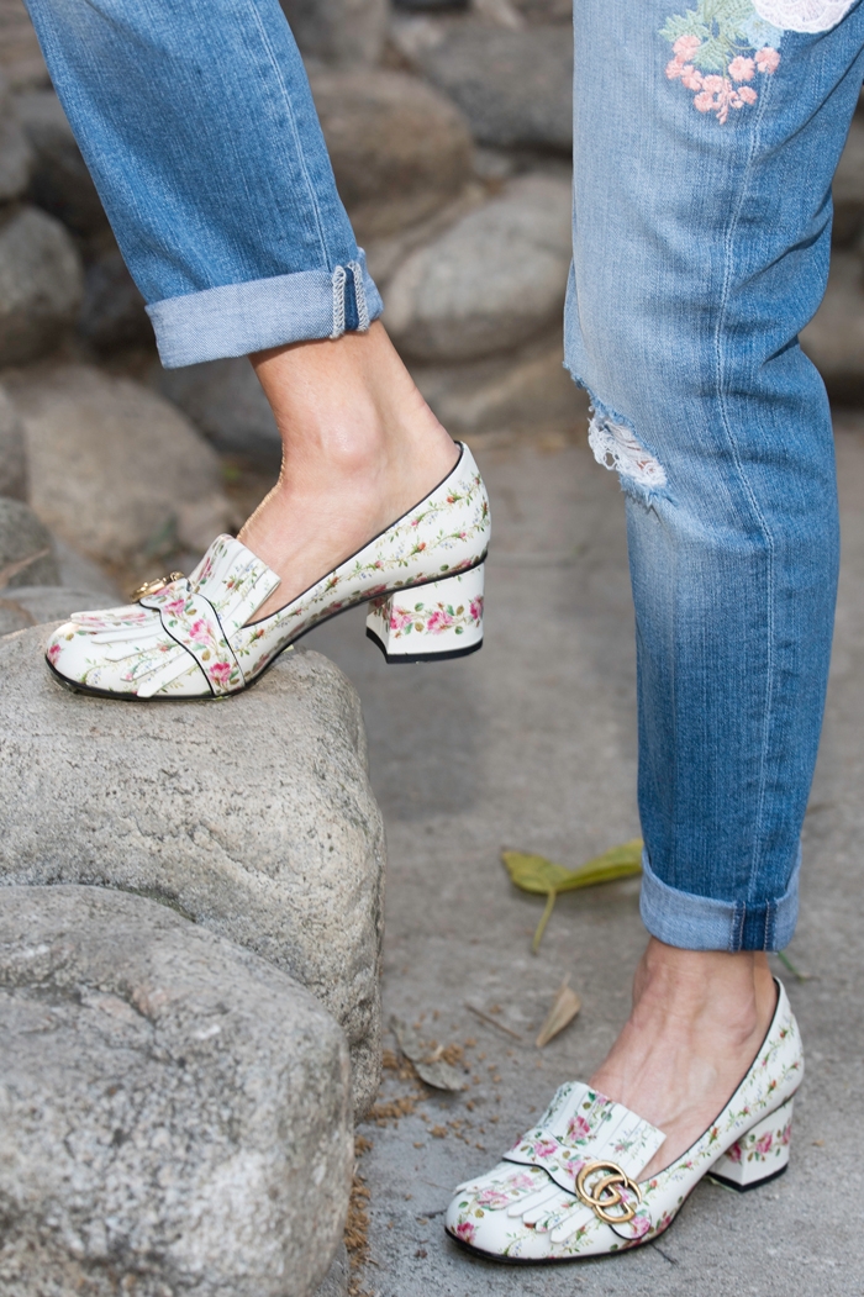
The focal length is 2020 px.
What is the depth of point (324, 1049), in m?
0.912
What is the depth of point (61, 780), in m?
1.058
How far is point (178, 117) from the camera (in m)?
1.042
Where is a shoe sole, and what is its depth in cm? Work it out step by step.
Position in the image: (290, 644)
Endpoints: (69, 691), (485, 559)
Size in the image = sqrt((485 - 69)**2 + (691 - 559)**2) = 436 px
Physical size ~ 23.5 cm
Depth = focal length * physical size / size in the image = 2020 * 23.5 / 436 = 108.9 cm
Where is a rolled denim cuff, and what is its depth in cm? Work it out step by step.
Position in the image: (263, 314)
Endpoints: (157, 335), (378, 290)
Size in the image = sqrt((378 - 157)**2 + (335 - 290)**2) = 226 px
Physical size ~ 11.9 cm
Depth = focal length * physical size / size in the image = 2020 * 11.9 / 226 = 106.4 cm
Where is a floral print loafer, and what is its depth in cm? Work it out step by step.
Position in the image: (236, 585)
Endpoints: (53, 670), (485, 554)
Size in the image = sqrt((485 - 53)**2 + (670 - 554)**2) = 447 px
Physical size ~ 24.7 cm
Depth = focal length * physical size / size in the image = 2020 * 24.7 / 447 = 111.6 cm
